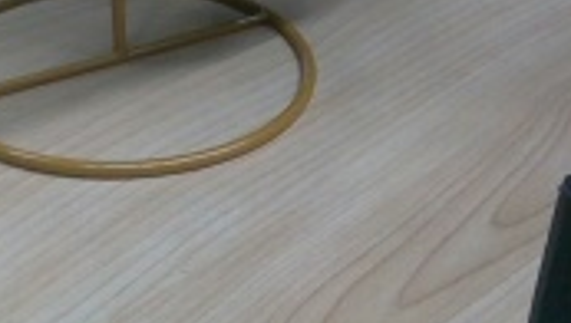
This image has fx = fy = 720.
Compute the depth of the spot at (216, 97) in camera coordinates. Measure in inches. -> 11 inches.
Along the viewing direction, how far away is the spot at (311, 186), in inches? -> Depth: 9 inches.
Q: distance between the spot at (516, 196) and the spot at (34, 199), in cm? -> They're about 15 centimetres apart.
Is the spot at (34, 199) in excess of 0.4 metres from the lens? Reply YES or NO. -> NO.
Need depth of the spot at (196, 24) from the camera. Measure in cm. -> About 33 centimetres.
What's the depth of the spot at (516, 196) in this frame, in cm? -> Roughly 25 centimetres from the viewpoint.
